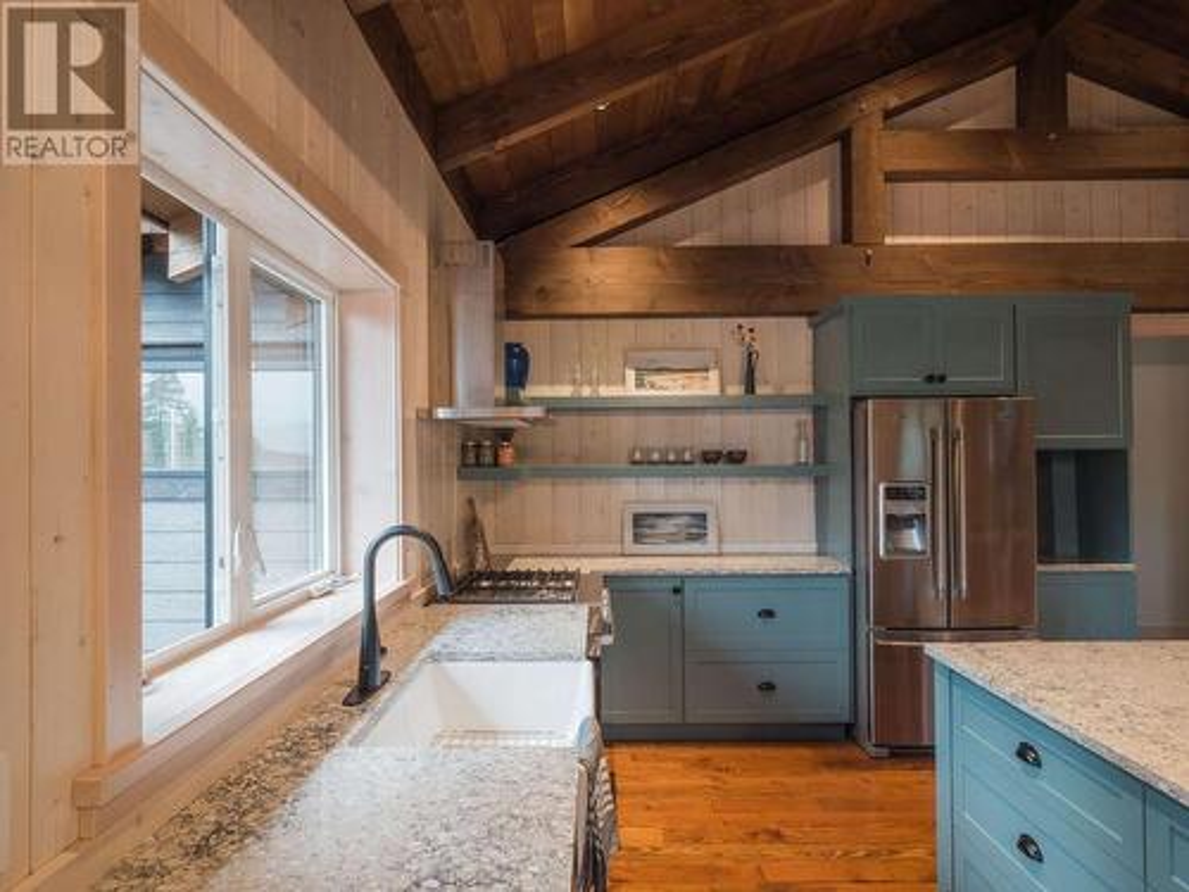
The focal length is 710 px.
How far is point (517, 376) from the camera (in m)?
3.615
